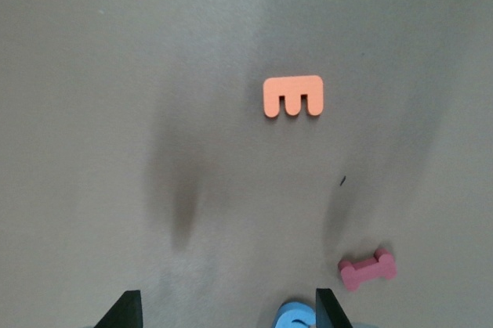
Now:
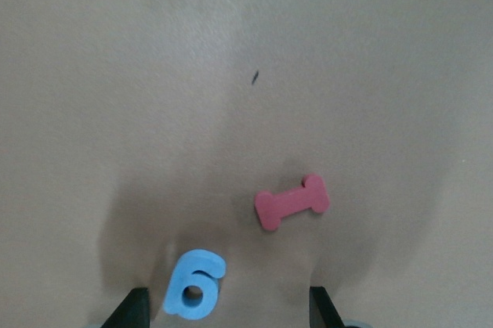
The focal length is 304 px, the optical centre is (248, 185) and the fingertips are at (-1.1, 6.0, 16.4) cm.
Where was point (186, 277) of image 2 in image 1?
[287, 324]
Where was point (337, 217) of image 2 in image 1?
[399, 281]
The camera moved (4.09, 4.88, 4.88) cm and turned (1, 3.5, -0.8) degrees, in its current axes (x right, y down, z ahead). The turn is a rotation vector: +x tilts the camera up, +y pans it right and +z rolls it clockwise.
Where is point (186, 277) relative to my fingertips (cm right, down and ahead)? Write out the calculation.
Same point in image 1: (287, 324)
Lens distortion: small
Corrected for the turn = (287, 324) rotated by (-1, -3.5, 0.8) degrees = (267, 330)
Shift in x = 267 - 186 = 81 px
Pixels from centre = 267 - 248 = 19 px
Depth = (focal length * move right - pixels from centre * move ahead) / shift = (304 * 4.09 - 19 * 4.88) / 81 = (1243.36 - 92.72) / 81 = 1150.64 / 81 = 14.2 cm
Right of the camera = (x - centre x) * depth / focal length = (186 - 248) * 14.2 / 304 = -2.9 cm
Down from the camera = (y - centre y) * depth / focal length = (277 - 185) * 14.2 / 304 = 4.3 cm
From the fingertips = (right, down, depth) - fingertips = (-2.9, 4.3, 14.2) - (-1.1, 6.0, 16.4) = (-1.8, -1.7, -2.2) cm
If I closed now, would that point be between the fingertips? no
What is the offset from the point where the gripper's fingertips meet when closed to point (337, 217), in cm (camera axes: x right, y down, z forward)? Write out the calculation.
Same point in image 1: (399, 281)
Lens distortion: small
Corrected for the turn = (399, 281) rotated by (-1, -3.5, 0.8) degrees = (376, 286)
Shift in y = 286 - 217 = 69 px
Pixels from centre = 286 - 185 = 101 px
Depth = (focal length * move down - pixels from centre * move ahead) / shift = (304 * 4.88 - 101 * 4.88) / 69 = (1483.52 - 492.88) / 69 = 990.64 / 69 = 14.4 cm
Right of the camera = (x - centre x) * depth / focal length = (337 - 248) * 14.4 / 304 = 4.2 cm
Down from the camera = (y - centre y) * depth / focal length = (217 - 185) * 14.4 / 304 = 1.5 cm
From the fingertips = (right, down, depth) - fingertips = (4.2, 1.5, 14.4) - (-1.1, 6.0, 16.4) = (5.3, -4.5, -2.0) cm
If I closed now, would that point be between the fingertips? no
